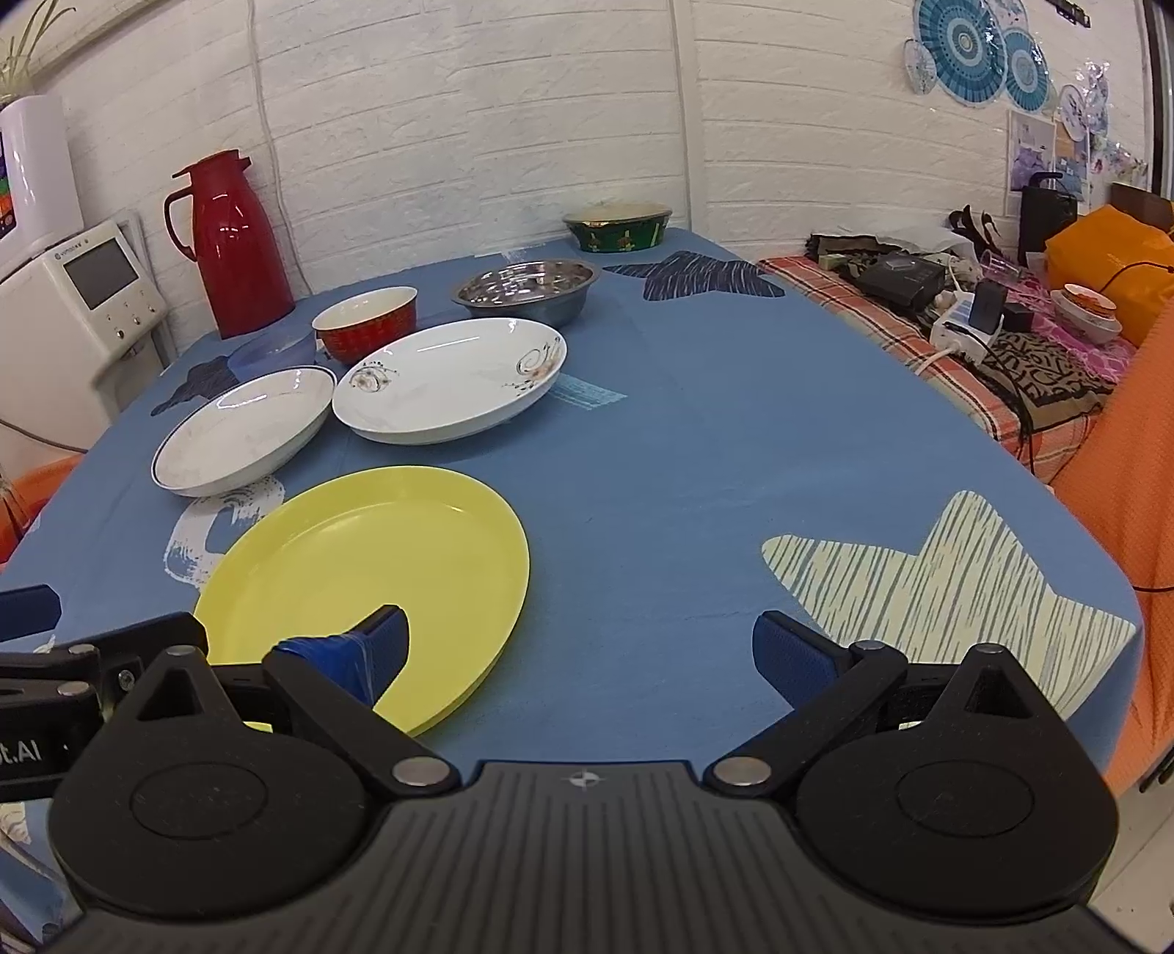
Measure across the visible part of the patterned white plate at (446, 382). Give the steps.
Actual span ≈ 17.8 cm
Opposite edges: (335, 413), (566, 349)
Span in pixels = √((566 - 335)² + (413 - 349)²) = 240 px
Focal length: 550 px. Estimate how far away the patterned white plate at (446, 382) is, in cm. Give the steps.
Distance from the camera = focal length × actual span / span in pixels = 550 × 17.8 / 240 = 40.8 cm
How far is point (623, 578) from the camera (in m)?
0.255
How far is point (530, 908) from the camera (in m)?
0.037
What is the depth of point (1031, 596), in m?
0.204
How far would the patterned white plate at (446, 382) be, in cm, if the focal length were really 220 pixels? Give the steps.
Distance from the camera = focal length × actual span / span in pixels = 220 × 17.8 / 240 = 16.3 cm
